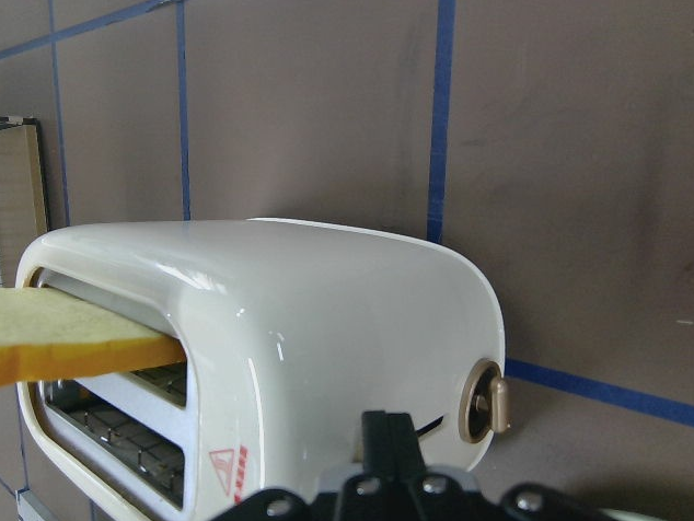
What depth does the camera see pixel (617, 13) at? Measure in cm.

22.3 cm

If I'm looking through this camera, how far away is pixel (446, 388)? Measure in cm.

21.3 cm

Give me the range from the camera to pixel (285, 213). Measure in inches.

14.6 in

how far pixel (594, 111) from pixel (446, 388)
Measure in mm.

144 mm

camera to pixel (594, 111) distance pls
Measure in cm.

23.4 cm

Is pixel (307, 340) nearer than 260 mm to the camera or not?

yes

